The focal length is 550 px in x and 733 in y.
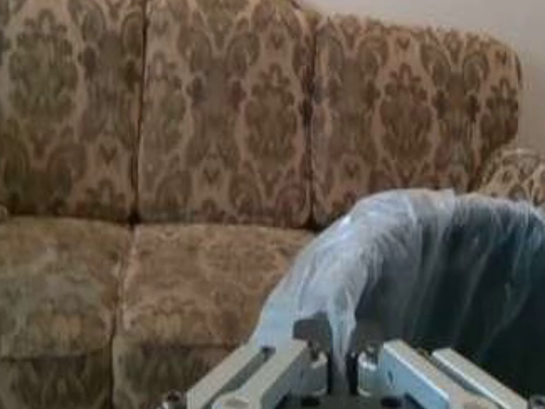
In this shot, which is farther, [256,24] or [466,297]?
[256,24]

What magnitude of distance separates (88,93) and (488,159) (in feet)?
4.302

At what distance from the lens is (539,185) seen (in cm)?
161.0

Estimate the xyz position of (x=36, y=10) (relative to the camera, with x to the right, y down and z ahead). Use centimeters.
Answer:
(-67.8, -42.0, 159.0)

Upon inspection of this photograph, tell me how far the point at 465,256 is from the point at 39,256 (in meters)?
1.235

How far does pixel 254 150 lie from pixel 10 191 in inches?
27.42

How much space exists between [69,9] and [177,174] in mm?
475

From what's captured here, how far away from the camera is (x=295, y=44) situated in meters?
1.753

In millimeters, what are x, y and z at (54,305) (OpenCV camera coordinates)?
(-446, 152, 1168)

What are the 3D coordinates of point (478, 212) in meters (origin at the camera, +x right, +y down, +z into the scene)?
(0.115, 0.003, 0.301)

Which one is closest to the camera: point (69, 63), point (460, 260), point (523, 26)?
point (460, 260)

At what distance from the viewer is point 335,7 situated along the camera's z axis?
6.577ft

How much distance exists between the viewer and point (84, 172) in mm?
1624

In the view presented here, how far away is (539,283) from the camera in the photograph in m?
0.310

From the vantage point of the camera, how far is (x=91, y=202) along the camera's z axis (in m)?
1.630

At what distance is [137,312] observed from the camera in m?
1.185

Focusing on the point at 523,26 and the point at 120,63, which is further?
the point at 523,26

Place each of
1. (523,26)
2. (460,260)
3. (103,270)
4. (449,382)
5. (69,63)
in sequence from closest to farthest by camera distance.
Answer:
(449,382), (460,260), (103,270), (69,63), (523,26)

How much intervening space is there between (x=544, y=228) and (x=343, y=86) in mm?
1489

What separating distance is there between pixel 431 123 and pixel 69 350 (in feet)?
4.026

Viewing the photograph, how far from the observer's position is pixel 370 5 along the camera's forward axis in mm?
2056

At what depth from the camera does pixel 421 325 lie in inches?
11.52
